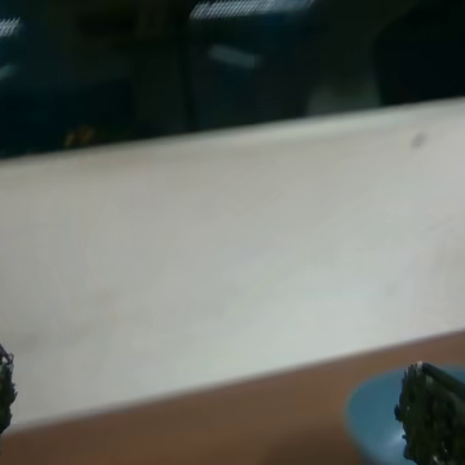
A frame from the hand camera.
The bowl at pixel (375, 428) is located 36.4 centimeters from the end effector's fingertips.
